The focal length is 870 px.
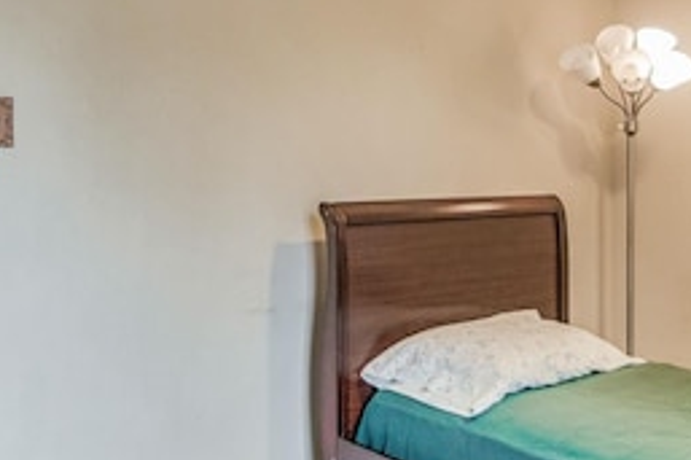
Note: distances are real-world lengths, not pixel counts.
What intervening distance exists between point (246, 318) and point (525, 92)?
1.53m

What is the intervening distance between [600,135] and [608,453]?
6.76ft

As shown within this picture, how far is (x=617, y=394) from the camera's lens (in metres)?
2.45

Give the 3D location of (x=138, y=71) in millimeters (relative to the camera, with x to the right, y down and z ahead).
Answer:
(-599, -463, 2531)

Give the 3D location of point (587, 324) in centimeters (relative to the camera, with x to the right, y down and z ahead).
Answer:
(105, 40, 377)

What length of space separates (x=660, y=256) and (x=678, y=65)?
2.94 feet

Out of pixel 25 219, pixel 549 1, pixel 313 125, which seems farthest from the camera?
pixel 549 1

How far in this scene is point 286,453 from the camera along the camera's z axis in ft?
9.58

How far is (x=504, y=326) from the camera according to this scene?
9.30 ft

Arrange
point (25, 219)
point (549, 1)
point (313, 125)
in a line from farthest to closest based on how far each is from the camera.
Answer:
point (549, 1)
point (313, 125)
point (25, 219)

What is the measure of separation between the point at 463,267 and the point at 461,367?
60cm

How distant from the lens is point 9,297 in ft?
7.76

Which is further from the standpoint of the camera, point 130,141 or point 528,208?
point 528,208

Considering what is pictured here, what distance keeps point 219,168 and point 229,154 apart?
6 centimetres

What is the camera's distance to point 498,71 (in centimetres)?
342

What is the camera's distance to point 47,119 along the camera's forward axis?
2389 millimetres

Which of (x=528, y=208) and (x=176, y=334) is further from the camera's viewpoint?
(x=528, y=208)

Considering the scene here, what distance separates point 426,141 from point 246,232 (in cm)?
82

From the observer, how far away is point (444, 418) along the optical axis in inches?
95.4

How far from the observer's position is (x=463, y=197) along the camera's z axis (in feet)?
10.6

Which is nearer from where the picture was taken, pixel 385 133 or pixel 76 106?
pixel 76 106

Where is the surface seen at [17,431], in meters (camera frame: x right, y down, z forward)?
(-0.89, 0.54, 2.40)

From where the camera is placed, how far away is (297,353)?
2.91 metres
